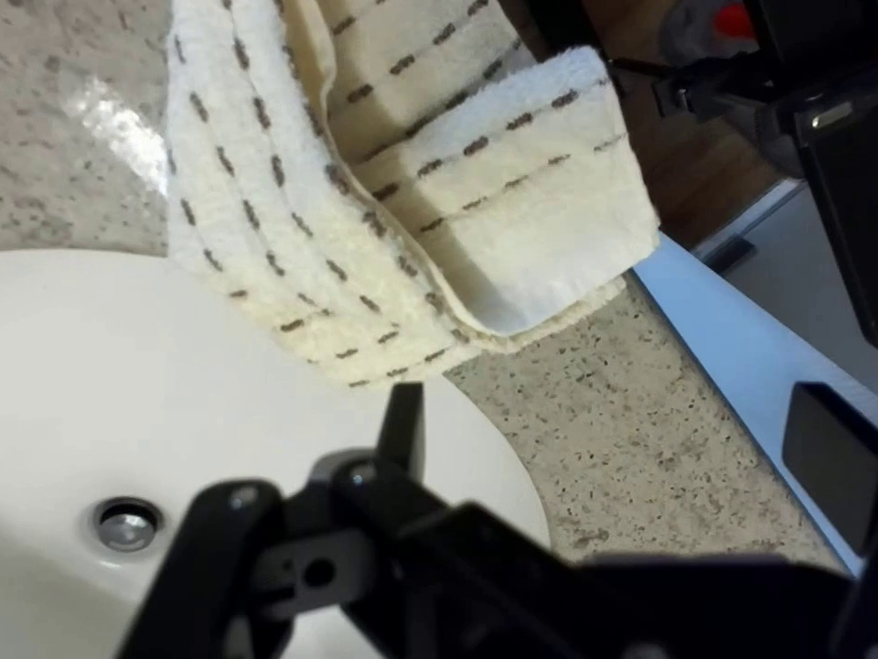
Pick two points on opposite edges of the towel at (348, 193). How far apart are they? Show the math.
Real span ≈ 17.6 cm
Edges: (168, 193), (646, 193)
Span in pixels = 646 - 168 = 478 px
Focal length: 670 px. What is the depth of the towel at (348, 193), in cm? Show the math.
Depth = focal length × real span / span in pixels = 670 × 17.6 / 478 = 24.7 cm
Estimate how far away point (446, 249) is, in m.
0.260
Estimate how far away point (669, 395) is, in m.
0.352
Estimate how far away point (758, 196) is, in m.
1.348
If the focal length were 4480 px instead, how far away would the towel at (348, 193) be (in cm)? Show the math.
Depth = focal length × real span / span in pixels = 4480 × 17.6 / 478 = 165.0 cm
